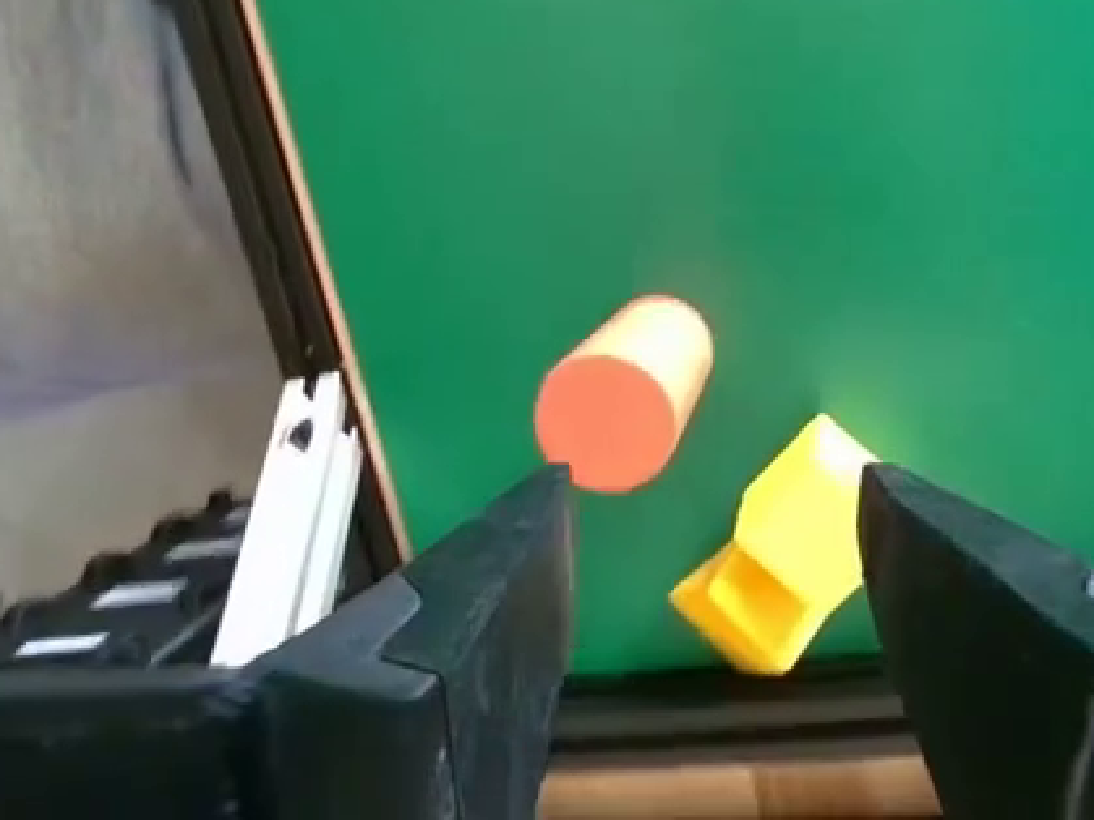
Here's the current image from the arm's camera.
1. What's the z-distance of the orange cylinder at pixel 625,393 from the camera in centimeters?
17.2 cm
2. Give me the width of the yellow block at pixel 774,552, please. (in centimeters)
3.6 cm
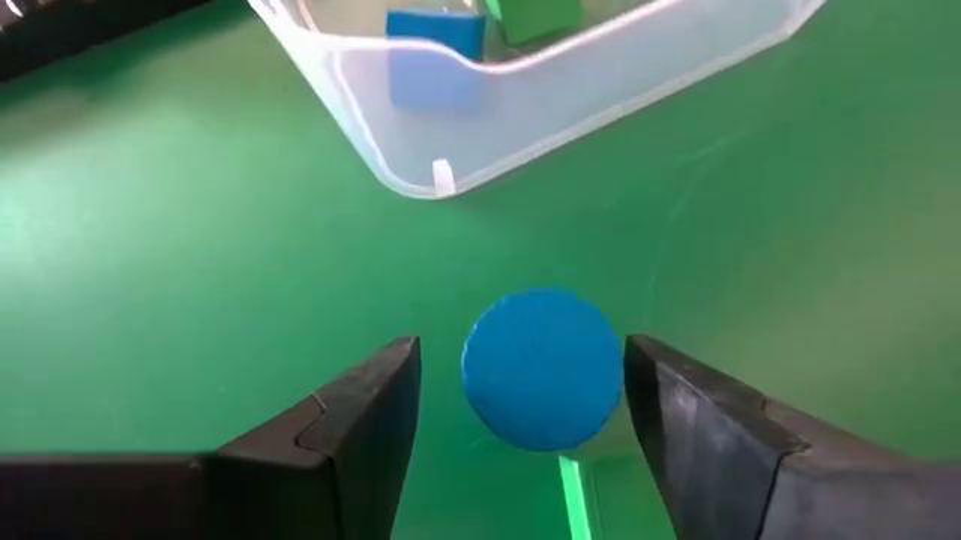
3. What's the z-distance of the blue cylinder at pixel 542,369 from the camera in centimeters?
9.6 cm
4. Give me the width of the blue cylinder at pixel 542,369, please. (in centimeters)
3.2 cm
